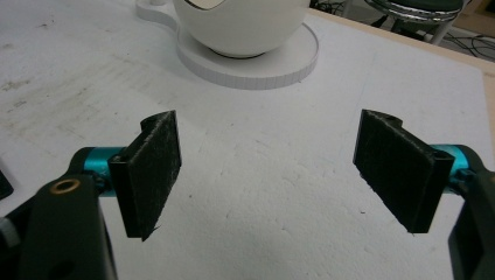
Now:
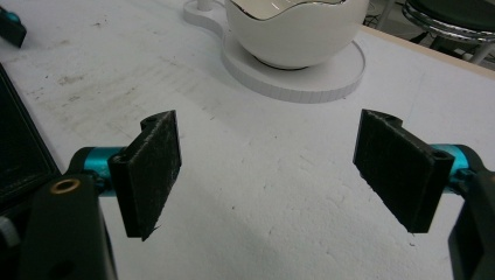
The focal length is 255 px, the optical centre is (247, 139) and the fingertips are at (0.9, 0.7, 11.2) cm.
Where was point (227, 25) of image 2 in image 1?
[177, 18]
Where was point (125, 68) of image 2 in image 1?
[76, 68]
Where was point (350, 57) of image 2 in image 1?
[303, 40]
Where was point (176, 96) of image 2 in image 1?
[131, 93]
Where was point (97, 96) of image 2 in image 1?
[46, 99]
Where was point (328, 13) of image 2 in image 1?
out of view
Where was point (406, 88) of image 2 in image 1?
[359, 67]
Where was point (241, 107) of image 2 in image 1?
[197, 99]
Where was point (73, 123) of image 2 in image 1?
[19, 128]
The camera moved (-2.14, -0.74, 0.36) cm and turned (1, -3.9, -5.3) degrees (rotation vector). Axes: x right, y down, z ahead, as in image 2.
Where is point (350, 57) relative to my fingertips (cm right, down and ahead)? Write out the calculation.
In image 1: (303, 40)
Lens distortion: small
With the camera's turn undone = (303, 40) rotated by (-1, 3.9, 5.3) degrees = (330, 50)
Disparity in x = 330 - 350 = -20 px
Pixels from centre = 330 - 247 = 83 px
Depth = (focal length * move right - pixels from centre * move ahead) / disparity = (255 * (-2.14) - 83 * 0.36) / (-20) = (-545.7 - 29.88) / (-20) = -575.58 / (-20) = 28.8 cm
Right of the camera: about 11.8 cm
Down from the camera: about -9.3 cm
Offset = (right, down, depth) - fingertips = (11.8, -9.3, 28.8) - (0.9, 0.7, 11.2) = (10.9, -10.0, 17.6) cm
Between the fingers? no
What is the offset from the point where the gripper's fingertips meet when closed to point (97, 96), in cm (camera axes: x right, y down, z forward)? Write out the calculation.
In image 1: (46, 99)
Lens distortion: small
With the camera's turn undone = (46, 99) rotated by (-1, 3.9, 5.3) degrees = (77, 89)
Disparity in x = 77 - 97 = -20 px
Pixels from centre = 77 - 247 = -170 px
Depth = (focal length * move right - pixels from centre * move ahead) / disparity = (255 * (-2.14) - (-170) * 0.36) / (-20) = (-545.7 - (-61.2)) / (-20) = -484.5 / (-20) = 24.2 cm
Right of the camera: about -14.4 cm
Down from the camera: about -4.2 cm
Offset = (right, down, depth) - fingertips = (-14.4, -4.2, 24.2) - (0.9, 0.7, 11.2) = (-15.3, -4.9, 13.0) cm
Between the fingers? no
